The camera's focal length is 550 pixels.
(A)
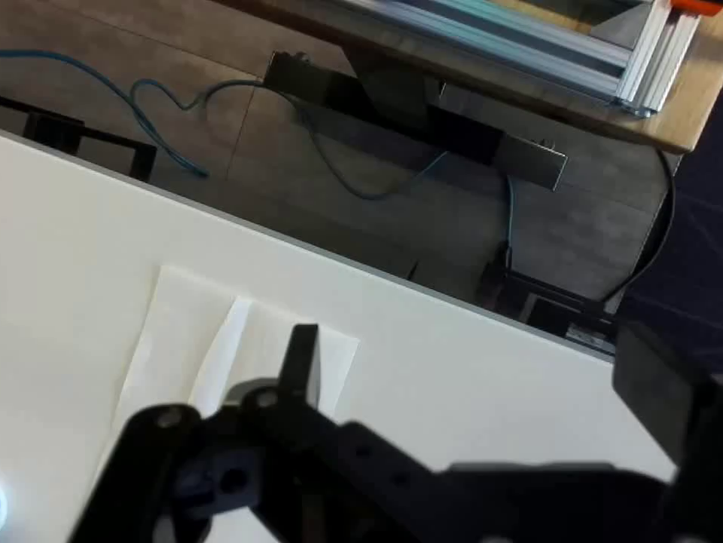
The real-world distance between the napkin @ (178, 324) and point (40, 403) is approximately 5.2 inches.
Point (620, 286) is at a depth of 46.3 inches.
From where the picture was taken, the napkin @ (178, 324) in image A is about 15.9 inches away.
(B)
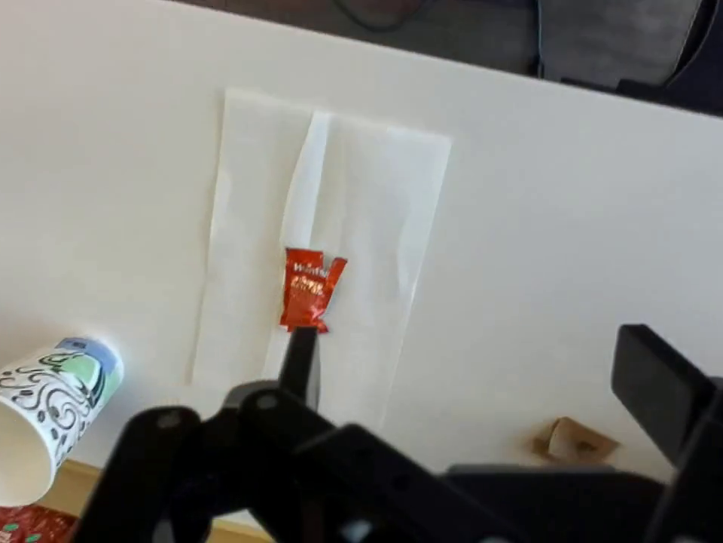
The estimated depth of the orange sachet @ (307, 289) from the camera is 16.0 inches.
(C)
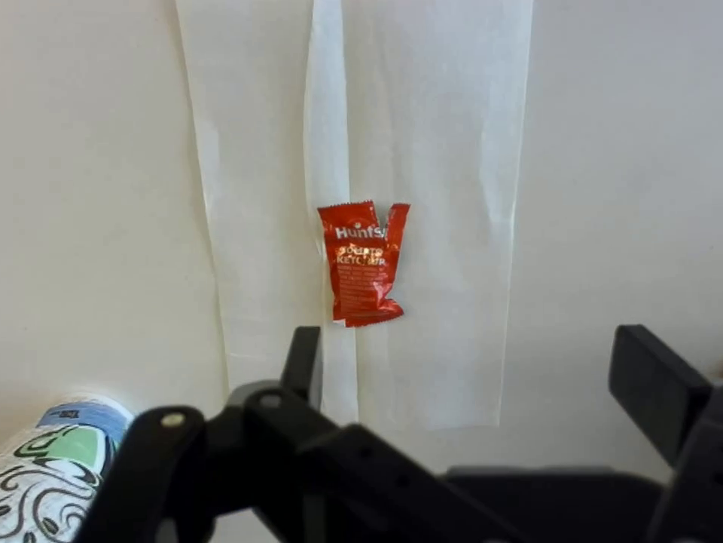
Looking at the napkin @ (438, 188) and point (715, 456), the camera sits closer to point (715, 456).
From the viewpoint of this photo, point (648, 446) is 13.0 inches away.
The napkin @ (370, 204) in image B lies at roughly 15.1 inches from the camera.
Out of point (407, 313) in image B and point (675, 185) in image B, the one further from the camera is point (407, 313) in image B.
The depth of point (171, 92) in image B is 14.7 inches.
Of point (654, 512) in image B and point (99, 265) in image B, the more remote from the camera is point (99, 265) in image B.
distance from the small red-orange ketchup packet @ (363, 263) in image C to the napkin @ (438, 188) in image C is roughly 2.1 inches
